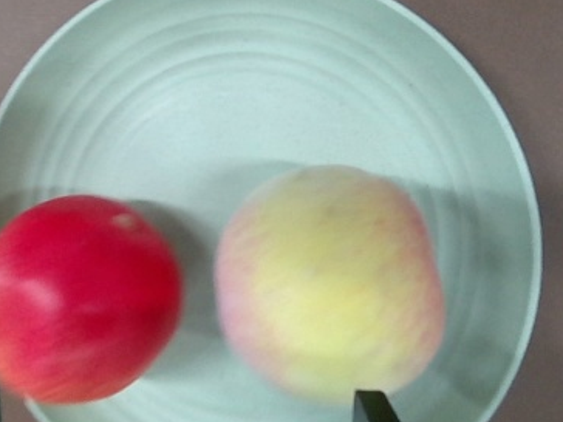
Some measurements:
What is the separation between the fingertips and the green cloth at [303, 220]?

This image doesn't seem to have a green cloth in it.

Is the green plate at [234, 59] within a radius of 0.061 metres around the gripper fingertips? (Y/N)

N.

